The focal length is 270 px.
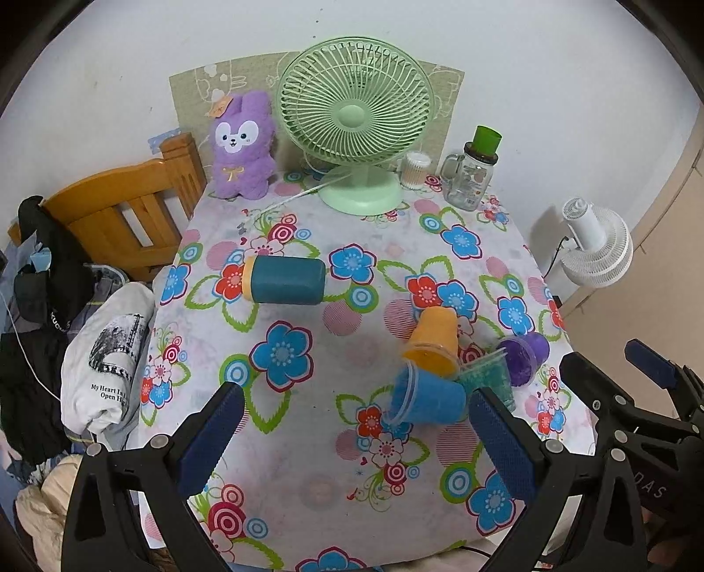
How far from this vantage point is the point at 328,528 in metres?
0.232

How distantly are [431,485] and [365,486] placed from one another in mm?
81

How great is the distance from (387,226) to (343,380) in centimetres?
28.8

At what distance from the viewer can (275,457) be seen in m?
0.272

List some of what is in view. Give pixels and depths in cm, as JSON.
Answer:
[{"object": "orange cup", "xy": [434, 339], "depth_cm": 29.5}]

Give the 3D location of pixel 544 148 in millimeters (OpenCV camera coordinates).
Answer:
(516, -426, 502)

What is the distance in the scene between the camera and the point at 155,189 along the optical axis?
0.470 metres

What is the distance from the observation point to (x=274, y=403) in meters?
0.307

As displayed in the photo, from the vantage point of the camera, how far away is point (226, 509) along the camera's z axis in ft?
0.748

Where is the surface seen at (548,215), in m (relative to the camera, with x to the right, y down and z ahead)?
(0.665, -0.313, 0.716)

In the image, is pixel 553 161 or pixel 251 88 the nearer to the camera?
pixel 251 88

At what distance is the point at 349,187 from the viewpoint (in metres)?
0.493

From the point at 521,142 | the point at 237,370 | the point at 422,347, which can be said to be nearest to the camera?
the point at 422,347

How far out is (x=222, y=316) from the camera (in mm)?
360

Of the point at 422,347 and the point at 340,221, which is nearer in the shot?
the point at 422,347

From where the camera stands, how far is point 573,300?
1.102m

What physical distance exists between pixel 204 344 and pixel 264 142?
373 mm

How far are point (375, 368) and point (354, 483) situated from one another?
0.150 metres
